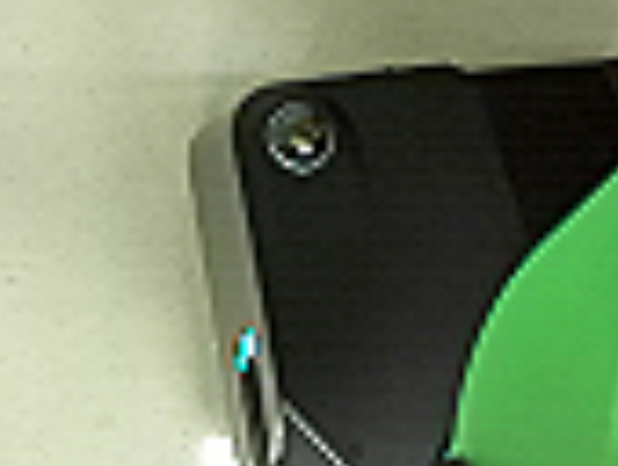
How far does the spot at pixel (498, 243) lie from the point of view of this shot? Approximately 51.5 cm
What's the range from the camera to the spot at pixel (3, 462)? Approximately 72.1 cm
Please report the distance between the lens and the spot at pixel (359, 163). Approximately 51.8 cm
